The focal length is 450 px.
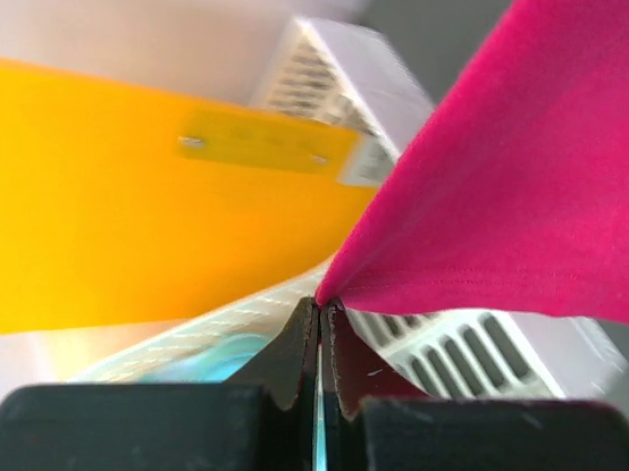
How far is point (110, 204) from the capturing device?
0.922 feet

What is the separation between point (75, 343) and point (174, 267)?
0.12 metres

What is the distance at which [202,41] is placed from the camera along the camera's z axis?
359mm

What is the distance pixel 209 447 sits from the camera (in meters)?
0.03

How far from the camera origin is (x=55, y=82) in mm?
215

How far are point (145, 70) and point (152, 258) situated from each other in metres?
0.15

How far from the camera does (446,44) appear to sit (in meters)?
0.35

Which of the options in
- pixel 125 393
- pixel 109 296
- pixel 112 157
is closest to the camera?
pixel 125 393

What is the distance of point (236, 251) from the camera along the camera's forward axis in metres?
0.35

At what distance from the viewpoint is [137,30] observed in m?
0.32

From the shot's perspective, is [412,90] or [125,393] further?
[412,90]

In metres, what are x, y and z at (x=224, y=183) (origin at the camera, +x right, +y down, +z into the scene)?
(-0.059, -0.034, 0.294)

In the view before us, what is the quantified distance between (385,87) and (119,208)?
0.687ft

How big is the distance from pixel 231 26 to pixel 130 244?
192 millimetres

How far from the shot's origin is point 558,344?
0.866 ft

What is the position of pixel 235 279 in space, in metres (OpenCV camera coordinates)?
(-0.066, 0.037, 0.371)

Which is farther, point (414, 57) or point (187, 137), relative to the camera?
point (414, 57)

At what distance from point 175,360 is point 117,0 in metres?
0.28

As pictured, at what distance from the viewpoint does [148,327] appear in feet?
1.26

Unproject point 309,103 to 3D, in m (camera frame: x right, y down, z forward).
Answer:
(-0.005, -0.127, 0.431)

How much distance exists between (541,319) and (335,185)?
6.41 inches

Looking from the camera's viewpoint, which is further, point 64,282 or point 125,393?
point 64,282

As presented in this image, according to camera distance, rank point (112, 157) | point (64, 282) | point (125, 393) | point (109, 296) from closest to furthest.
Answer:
point (125, 393), point (112, 157), point (64, 282), point (109, 296)
